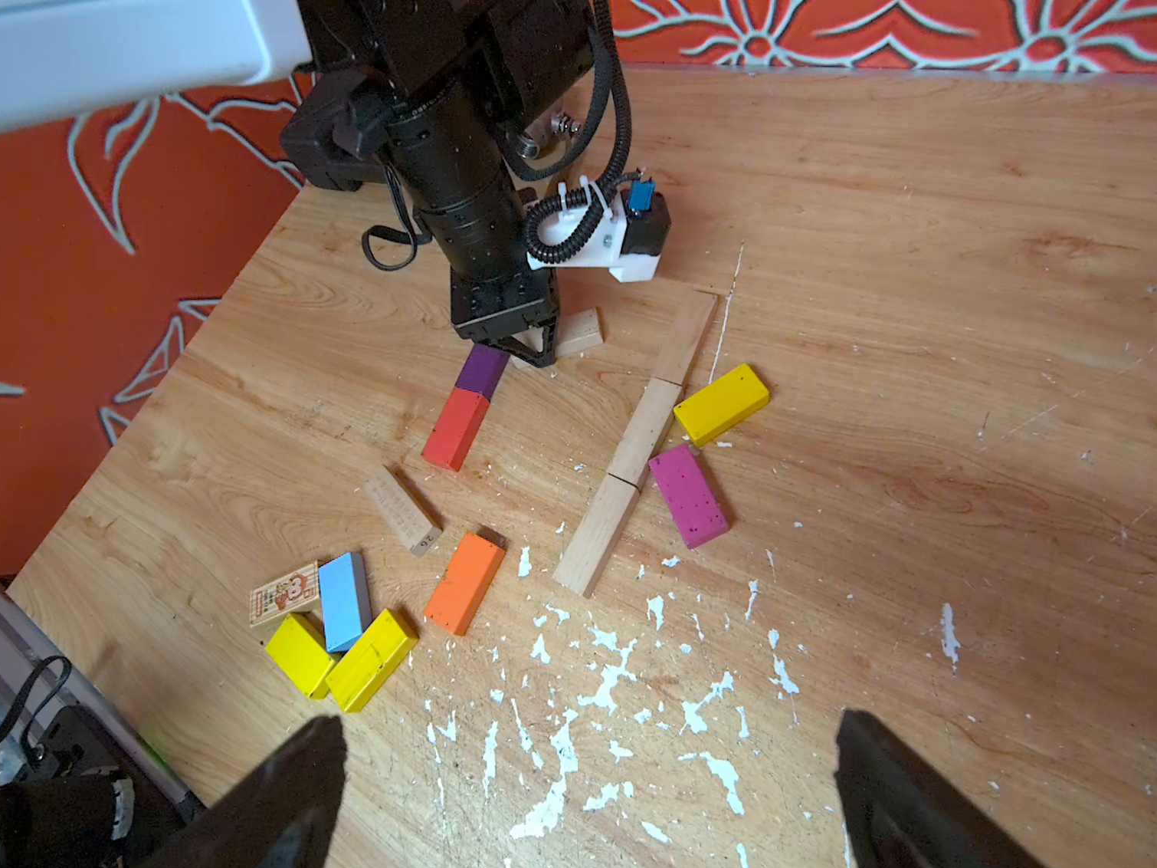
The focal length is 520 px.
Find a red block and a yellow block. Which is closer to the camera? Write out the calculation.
Red block: at (462, 416), depth: about 41.2 cm
Yellow block: at (738, 394), depth: about 35.5 cm
Depths: 35.5 < 41.2
Closer: yellow block
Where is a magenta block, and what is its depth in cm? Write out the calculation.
Location: (696, 512)
Edge pixels: (666, 451), (709, 539)
Size in the image = sqrt((709 - 666)^2 + (539 - 451)^2) = 98 px
True size: about 6.2 cm
Depth = focal length * true size / size in the image = 520 * 6.2 / 98 = 32.9 cm
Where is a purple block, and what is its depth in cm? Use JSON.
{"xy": [482, 369], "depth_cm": 42.5}
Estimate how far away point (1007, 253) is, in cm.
35.7
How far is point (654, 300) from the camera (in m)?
0.422
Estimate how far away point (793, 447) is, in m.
0.344
